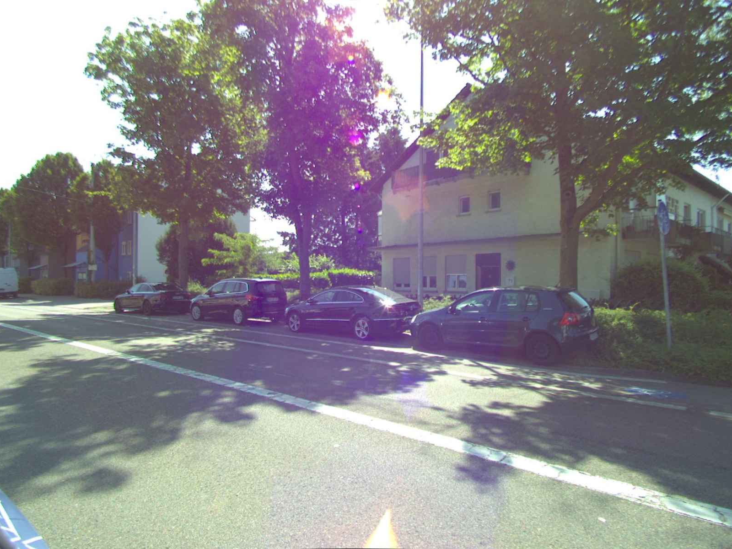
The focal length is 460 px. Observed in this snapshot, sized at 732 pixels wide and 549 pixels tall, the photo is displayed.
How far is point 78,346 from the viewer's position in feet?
32.6

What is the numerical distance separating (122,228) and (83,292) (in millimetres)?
5817

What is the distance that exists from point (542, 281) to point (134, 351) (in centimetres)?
1524

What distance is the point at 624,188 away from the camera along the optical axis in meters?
10.8

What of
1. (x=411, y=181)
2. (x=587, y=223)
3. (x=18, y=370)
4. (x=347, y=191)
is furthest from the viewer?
(x=411, y=181)

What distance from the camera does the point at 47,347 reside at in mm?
9870

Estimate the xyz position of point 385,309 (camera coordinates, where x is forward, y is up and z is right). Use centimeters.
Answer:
(1175, -88, 50)

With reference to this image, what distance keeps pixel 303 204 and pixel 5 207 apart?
4894 cm

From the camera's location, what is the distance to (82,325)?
14995mm

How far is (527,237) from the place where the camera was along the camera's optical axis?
17.9m

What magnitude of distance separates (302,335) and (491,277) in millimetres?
10282

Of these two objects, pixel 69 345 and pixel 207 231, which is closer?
pixel 69 345

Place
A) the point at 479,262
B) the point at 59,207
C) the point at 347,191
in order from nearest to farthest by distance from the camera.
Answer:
the point at 347,191 → the point at 479,262 → the point at 59,207

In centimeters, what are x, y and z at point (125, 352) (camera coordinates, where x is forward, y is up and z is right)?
(915, -152, -488)

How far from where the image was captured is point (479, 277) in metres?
21.1

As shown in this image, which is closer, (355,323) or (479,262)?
(355,323)

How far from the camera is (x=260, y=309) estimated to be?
15398 mm

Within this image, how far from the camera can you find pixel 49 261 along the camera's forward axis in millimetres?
46913

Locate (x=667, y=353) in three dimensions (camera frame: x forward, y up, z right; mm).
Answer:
(7999, -1336, 5205)

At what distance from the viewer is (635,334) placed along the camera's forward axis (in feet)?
32.4

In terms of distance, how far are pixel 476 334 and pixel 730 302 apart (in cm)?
783

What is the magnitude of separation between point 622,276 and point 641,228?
239 inches

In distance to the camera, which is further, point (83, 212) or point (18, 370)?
point (83, 212)
